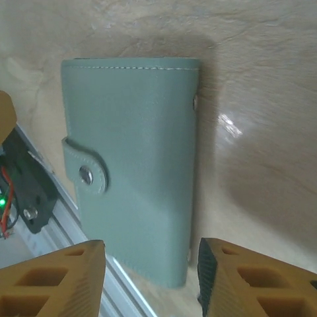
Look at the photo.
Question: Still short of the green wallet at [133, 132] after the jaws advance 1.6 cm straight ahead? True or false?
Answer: true

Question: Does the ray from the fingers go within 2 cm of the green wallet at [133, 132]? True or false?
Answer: false

